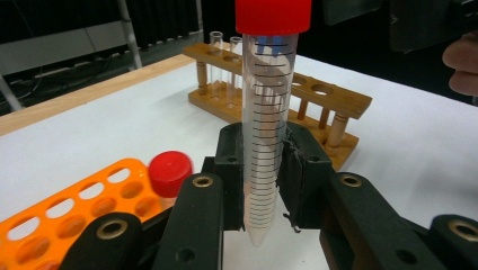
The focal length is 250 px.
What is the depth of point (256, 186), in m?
0.09
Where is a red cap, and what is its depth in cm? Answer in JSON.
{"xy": [266, 17], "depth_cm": 5.8}
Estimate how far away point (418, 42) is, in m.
0.10
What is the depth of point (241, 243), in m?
0.21
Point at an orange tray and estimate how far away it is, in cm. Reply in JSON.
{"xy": [41, 232], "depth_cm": 16.3}
